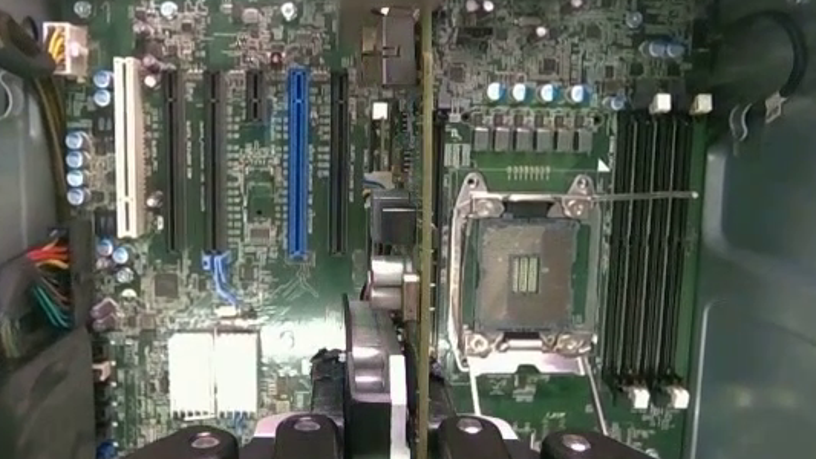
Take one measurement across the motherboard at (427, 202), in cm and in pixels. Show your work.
Actual size ≈ 31.5 cm
Edge pixels: (68, 196), (697, 208)
Apparent size = sqrt((697 - 68)^2 + (208 - 196)^2) = 629 px
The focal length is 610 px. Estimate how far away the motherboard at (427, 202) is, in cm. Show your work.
Depth = focal length * actual size / apparent size = 610 * 31.5 / 629 = 30.5 cm
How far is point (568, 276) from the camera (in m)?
0.307
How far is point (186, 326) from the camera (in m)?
0.308
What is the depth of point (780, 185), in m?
0.255
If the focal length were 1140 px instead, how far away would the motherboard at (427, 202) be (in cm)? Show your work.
Depth = focal length * actual size / apparent size = 1140 * 31.5 / 629 = 57.1 cm
